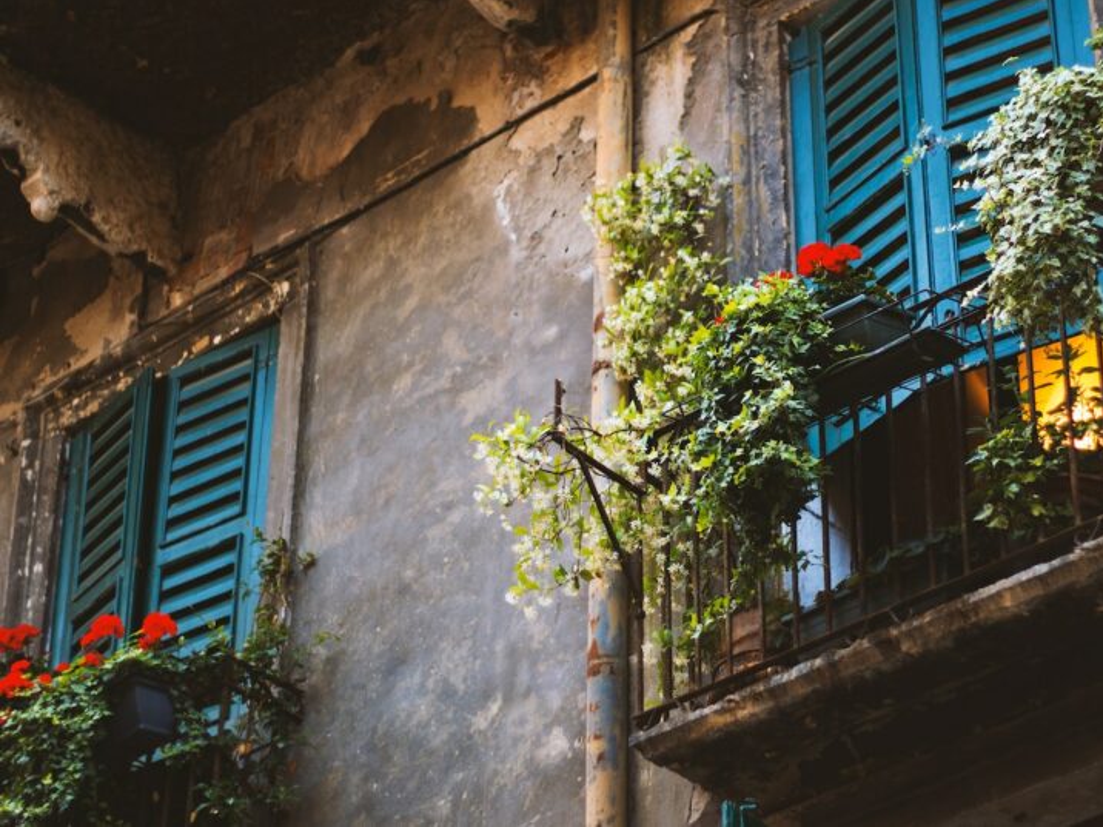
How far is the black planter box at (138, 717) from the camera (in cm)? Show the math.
Edges: (134, 674), (134, 760)
Physical span ~ 29.5 cm
Span in the image = 760 - 674 = 86 px
Focal length ~ 2620 px
Depth = focal length * physical span / span in the image = 2620 * 29.5 / 86 = 898.7 cm
